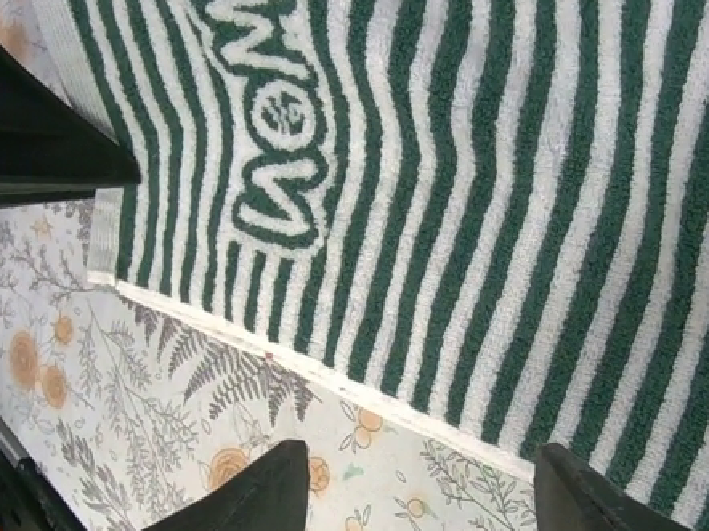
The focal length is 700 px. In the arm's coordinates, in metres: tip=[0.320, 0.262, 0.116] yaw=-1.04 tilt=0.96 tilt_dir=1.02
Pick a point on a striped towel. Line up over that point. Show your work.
Striped towel: pixel (584, 209)
Spot straight below the gripper: (593, 404)
Gap right in the image ≈ -0.004 m
Gap up in the image ≈ 0.065 m
Image right, in the arm's axes = (cos(yaw), sin(yaw)) = (cos(-1.04), sin(-1.04)) = (0.506, -0.862)
Image up, in the arm's axes = (-sin(yaw), cos(yaw)) = (0.862, 0.506)
Move = gap right × image right + gap up × image up = -0.004 × (0.506, -0.862) + 0.065 × (0.862, 0.506) = (0.054, 0.036) m
Goal = tip + move = (0.320, 0.262) + (0.054, 0.036) = (0.374, 0.298) m
Distance to move = √(0.054² + 0.036²) = 0.065 m
Lined up before moving (within 0.02 m)? 0.065 ≥ 0.02, so no
